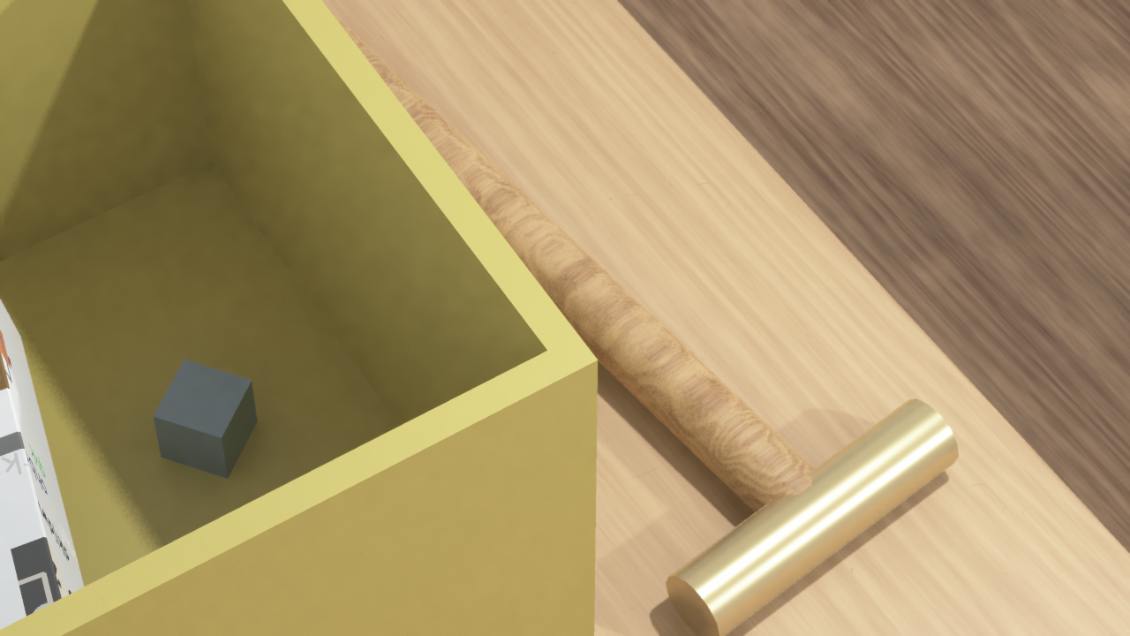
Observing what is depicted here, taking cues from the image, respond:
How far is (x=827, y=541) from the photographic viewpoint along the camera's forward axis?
3.558 ft

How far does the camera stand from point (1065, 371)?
2.074m

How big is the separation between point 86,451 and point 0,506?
0.136 meters

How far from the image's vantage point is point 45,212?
1167mm

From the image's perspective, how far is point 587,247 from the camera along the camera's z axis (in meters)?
1.180

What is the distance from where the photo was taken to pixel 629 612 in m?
1.091

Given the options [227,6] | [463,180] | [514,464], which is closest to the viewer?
[514,464]

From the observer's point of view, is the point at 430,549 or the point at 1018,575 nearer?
the point at 430,549

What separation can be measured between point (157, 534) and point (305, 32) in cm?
19.4

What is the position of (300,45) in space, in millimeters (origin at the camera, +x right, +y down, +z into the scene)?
(-84, -87, 1030)

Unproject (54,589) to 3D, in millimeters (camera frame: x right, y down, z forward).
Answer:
(-152, 81, 966)

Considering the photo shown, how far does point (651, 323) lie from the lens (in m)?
1.131

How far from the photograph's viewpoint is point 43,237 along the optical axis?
3.861 ft

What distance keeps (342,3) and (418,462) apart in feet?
1.186

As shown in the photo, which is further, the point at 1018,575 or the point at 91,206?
the point at 91,206

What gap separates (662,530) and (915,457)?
90 millimetres

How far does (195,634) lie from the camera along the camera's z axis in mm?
930

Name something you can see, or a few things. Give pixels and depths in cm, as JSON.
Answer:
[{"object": "cube", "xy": [206, 419], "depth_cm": 110.2}]
